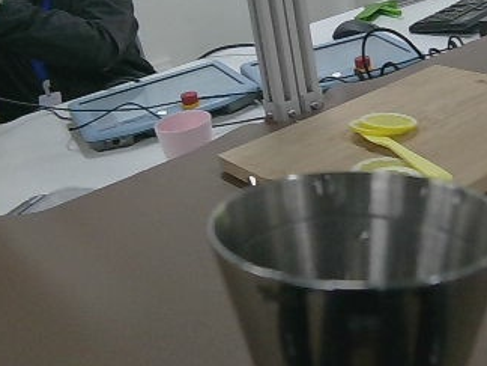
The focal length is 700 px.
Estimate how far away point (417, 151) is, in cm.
65.0
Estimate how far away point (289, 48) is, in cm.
79.1
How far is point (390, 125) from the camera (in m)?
0.68
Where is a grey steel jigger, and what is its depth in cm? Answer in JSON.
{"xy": [405, 292], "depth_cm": 19.0}
